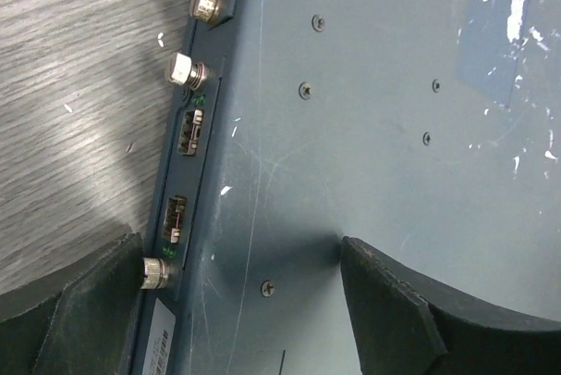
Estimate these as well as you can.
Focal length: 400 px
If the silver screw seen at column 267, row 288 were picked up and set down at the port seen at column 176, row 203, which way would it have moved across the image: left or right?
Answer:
Left
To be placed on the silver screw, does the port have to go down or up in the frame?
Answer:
Down
